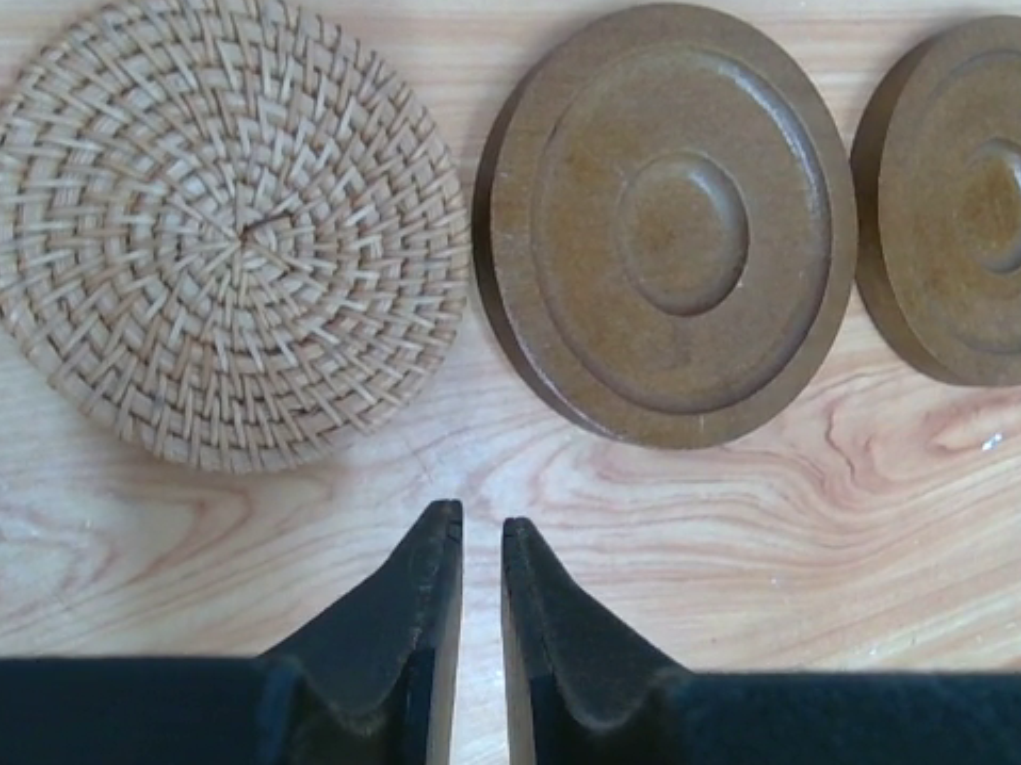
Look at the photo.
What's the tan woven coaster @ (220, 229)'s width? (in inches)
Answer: Approximately 3.8 in.
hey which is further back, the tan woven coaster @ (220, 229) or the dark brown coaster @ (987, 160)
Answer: The dark brown coaster.
